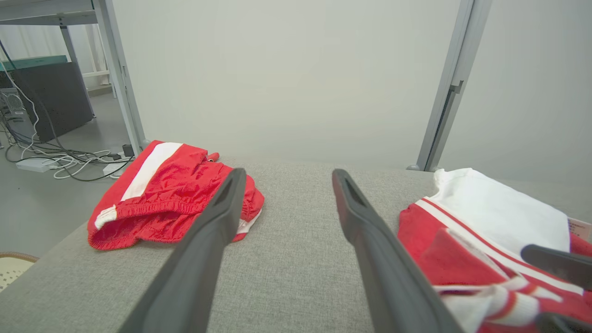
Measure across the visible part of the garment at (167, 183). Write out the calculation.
Real size ~ 19.3 cm
Edge pixels: (118, 248), (196, 147)
Size in the image = sqrt((196 - 118)**2 + (248 - 147)**2) = 128 px
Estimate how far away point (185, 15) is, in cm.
63.2
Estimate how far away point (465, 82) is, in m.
0.58
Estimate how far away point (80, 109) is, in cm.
149.6
